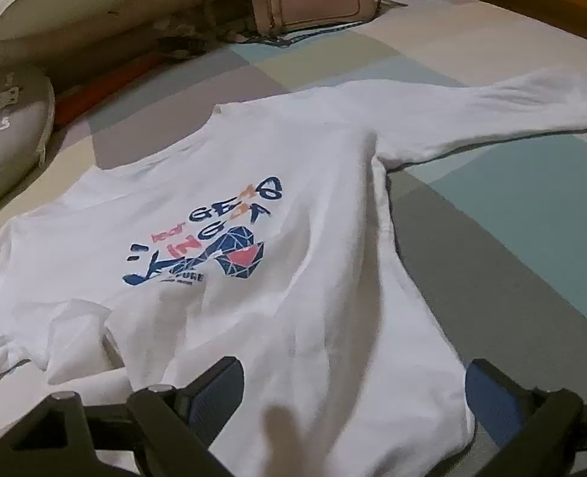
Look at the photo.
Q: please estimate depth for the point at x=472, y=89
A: 45.6 cm
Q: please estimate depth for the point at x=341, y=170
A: 36.0 cm
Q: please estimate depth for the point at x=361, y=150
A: 37.9 cm
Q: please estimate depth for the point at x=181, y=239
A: 34.8 cm
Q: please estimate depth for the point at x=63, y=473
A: 6.2 cm
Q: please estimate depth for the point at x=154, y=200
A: 39.1 cm
